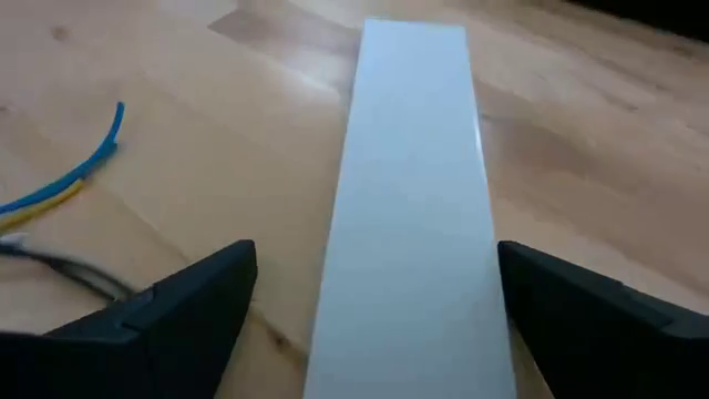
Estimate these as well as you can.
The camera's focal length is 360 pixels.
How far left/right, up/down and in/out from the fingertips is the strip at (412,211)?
right: 0.6 centimetres, up: 1.6 centimetres, forward: 0.1 centimetres

